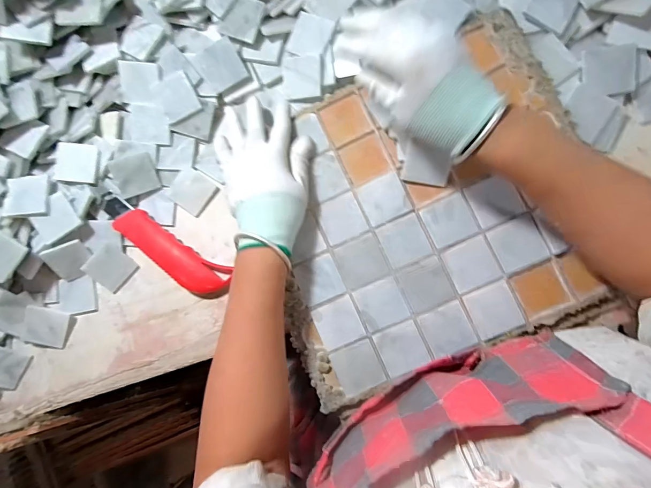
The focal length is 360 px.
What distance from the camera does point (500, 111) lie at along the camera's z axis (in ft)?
0.89

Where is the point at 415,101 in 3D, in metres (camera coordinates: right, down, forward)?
(0.070, -0.112, 0.280)

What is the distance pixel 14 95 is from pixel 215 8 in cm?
26.5

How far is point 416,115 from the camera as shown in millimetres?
287

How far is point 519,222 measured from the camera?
37.1 centimetres

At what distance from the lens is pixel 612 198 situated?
28.7cm

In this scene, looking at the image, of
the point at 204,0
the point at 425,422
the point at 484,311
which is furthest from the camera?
the point at 204,0

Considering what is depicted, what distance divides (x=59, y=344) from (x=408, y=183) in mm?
478

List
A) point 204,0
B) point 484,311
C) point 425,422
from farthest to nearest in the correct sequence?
point 204,0 > point 484,311 > point 425,422

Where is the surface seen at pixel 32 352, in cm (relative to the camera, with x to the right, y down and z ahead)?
(-37.6, 14.0, 45.9)

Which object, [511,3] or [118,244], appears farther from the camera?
[118,244]

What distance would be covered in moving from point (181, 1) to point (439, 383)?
0.49 m

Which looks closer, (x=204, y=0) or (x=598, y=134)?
(x=598, y=134)

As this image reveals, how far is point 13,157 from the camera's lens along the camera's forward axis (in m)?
0.44

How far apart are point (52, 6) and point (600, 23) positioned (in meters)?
0.61

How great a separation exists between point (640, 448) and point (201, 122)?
0.48 m

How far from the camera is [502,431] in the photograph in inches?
8.89

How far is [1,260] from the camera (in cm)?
41.4

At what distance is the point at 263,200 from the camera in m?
0.36

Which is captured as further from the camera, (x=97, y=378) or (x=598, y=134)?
(x=97, y=378)

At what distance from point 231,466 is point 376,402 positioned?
0.424 feet

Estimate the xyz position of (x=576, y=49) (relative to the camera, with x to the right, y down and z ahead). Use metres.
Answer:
(0.276, -0.213, 0.391)

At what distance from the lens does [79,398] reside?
0.46 m
